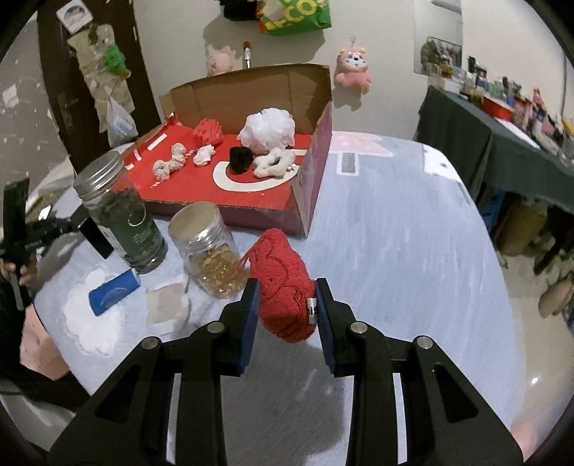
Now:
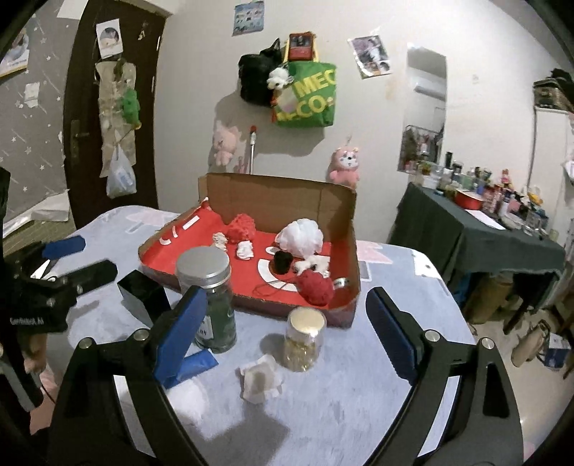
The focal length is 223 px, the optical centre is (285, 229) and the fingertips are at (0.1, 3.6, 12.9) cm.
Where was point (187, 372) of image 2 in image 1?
[111, 296]
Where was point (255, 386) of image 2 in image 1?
[159, 311]
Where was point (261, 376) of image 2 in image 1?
[167, 299]
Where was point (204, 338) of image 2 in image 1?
[121, 255]
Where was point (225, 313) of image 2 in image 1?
[124, 222]
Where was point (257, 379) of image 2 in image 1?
[162, 303]
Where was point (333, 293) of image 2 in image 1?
[285, 187]
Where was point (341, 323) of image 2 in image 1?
[294, 230]
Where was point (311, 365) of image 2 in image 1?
[235, 289]
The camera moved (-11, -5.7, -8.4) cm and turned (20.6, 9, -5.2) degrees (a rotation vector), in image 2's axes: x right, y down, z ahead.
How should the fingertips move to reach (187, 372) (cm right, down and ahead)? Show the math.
Same point in image 1: (111, 296)
Lens distortion: too large to triangulate
Depth by eye ≈ 19.6 cm
Right of the camera ≈ -11.2 cm
Down from the camera ≈ 16.4 cm
Offset = (right, down, depth) − fingertips = (-11.2, 16.4, 19.6) − (0.1, 3.6, 12.9) = (-11.3, 12.8, 6.7) cm
Between the fingers? no
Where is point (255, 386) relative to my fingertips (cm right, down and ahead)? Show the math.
Same point in image 1: (159, 311)
Lens distortion: too large to triangulate
Depth by eye ≈ 19.0 cm
Right of the camera ≈ -3.1 cm
Down from the camera ≈ 16.7 cm
Offset = (right, down, depth) − fingertips = (-3.1, 16.7, 19.0) − (0.1, 3.6, 12.9) = (-3.2, 13.1, 6.1) cm
Between the fingers? no
